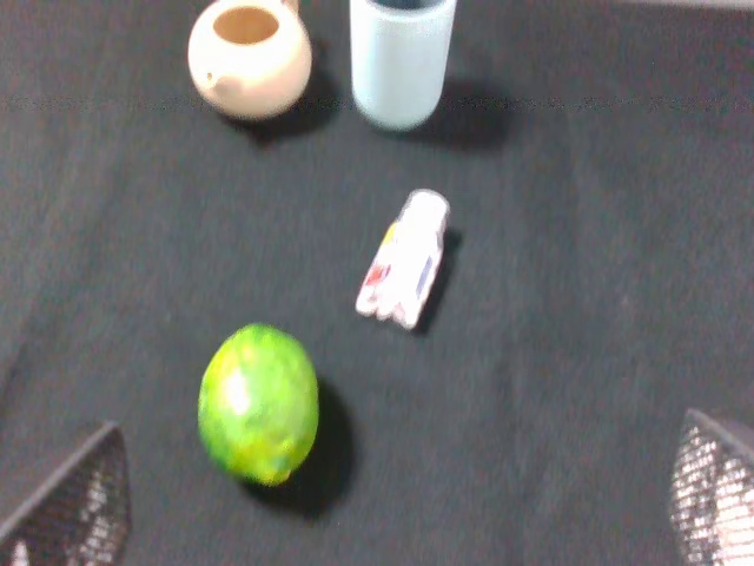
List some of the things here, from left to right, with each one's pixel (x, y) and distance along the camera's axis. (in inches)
beige teapot: [247, 59]; 19.2 in
small white bottle: [397, 285]; 16.6 in
light blue cup: [399, 48]; 18.3 in

